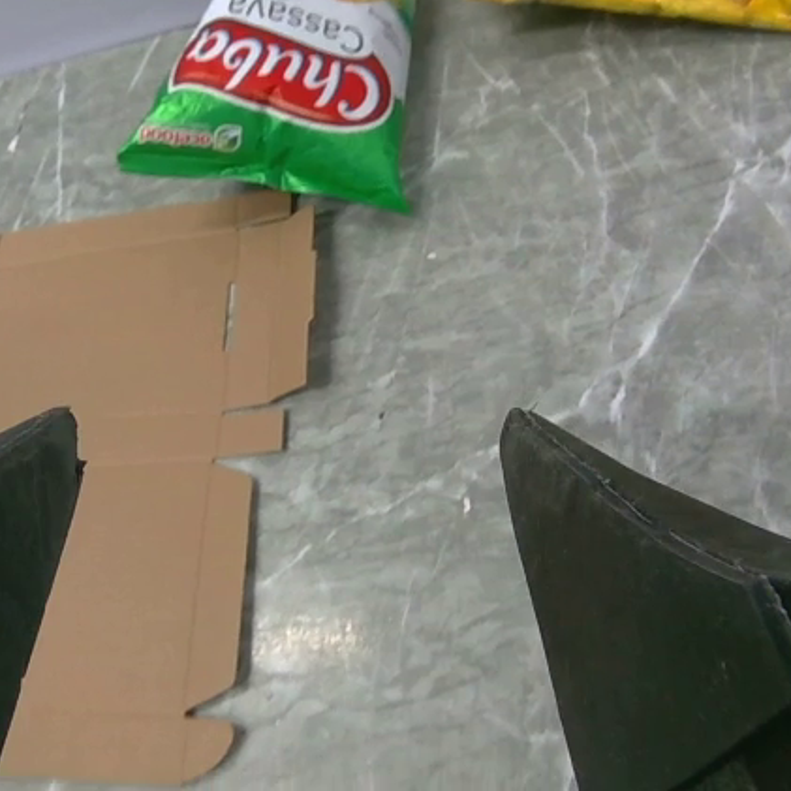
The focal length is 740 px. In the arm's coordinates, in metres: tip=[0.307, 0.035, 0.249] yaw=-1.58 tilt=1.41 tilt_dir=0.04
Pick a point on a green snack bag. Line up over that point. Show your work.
Green snack bag: pixel (282, 94)
Where the gripper would land: (460, 620)
Error right in the picture ≈ -0.065 m
Error up in the picture ≈ 0.278 m
Picture right, in the arm's axes = (cos(yaw), sin(yaw)) = (cos(-1.58), sin(-1.58)) = (-0.009, -1.000)
Picture up, in the arm's axes = (-sin(yaw), cos(yaw)) = (1.000, -0.009)
Move = error right × picture right + error up × picture up = -0.065 × (-0.009, -1.000) + 0.278 × (1.000, -0.009) = (0.279, 0.062) m
Goal = tip + move = (0.307, 0.035) + (0.279, 0.062) = (0.586, 0.097) m
Distance to move = √(0.279² + 0.062²) = 0.286 m
Lined up before the move (within 0.02 m)? 0.286 ≥ 0.02, so no
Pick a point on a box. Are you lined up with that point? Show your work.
Box: pixel (156, 322)
Where the gripper would land: (460, 620)
Error right in the picture ≈ -0.179 m
Error up in the picture ≈ 0.190 m
Picture right, in the arm's axes = (cos(yaw), sin(yaw)) = (cos(-1.58), sin(-1.58)) = (-0.009, -1.000)
Picture up, in the arm's axes = (-sin(yaw), cos(yaw)) = (1.000, -0.009)
Move = error right × picture right + error up × picture up = -0.179 × (-0.009, -1.000) + 0.190 × (1.000, -0.009) = (0.192, 0.177) m
Goal = tip + move = (0.307, 0.035) + (0.192, 0.177) = (0.499, 0.212) m
Distance to move = √(0.192² + 0.177²) = 0.261 m
Lined up (within 0.02 m)? 0.261 ≥ 0.02, so no
